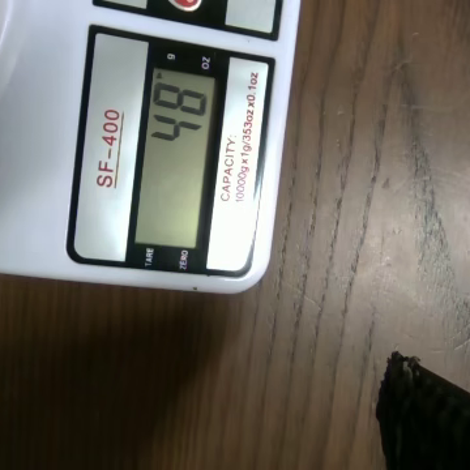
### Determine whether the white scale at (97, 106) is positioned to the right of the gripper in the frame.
No

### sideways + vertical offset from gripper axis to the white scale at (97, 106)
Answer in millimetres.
25 to the left, 52 up

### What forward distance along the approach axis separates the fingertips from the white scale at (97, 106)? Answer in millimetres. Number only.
55

